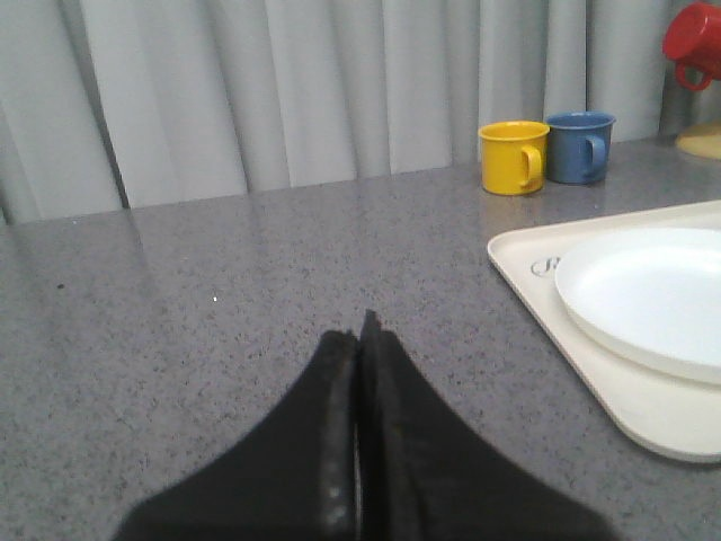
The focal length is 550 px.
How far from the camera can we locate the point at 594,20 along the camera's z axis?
2.370 feet

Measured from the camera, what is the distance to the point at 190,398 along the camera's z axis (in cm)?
35.6

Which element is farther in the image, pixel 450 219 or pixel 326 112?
pixel 326 112

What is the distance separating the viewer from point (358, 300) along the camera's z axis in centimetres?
44.4

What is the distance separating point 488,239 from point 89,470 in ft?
1.22

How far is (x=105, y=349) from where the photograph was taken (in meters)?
0.42

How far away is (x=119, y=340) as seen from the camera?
42.6cm

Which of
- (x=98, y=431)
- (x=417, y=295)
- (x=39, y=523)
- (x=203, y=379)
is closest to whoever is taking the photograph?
(x=39, y=523)

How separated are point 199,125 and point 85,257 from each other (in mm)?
209

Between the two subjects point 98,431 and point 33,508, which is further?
point 98,431

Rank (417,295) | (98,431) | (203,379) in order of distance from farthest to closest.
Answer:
(417,295) > (203,379) > (98,431)

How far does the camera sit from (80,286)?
0.52 meters

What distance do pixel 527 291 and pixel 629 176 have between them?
303mm

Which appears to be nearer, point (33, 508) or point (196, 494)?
point (196, 494)

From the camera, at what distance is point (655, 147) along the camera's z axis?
734 mm

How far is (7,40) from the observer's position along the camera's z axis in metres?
0.62

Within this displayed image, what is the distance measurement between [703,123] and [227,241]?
26.26 inches

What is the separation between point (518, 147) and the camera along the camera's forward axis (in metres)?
0.59

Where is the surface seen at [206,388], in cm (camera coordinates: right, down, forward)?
(-10.1, 9.3, 36.2)

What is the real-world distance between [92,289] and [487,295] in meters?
0.36

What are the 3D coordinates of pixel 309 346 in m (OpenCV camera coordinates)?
(-0.037, 0.072, 0.392)

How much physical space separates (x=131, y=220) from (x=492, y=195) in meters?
0.43

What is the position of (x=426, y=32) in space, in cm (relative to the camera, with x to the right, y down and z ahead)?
(8.0, -26.2, 68.1)
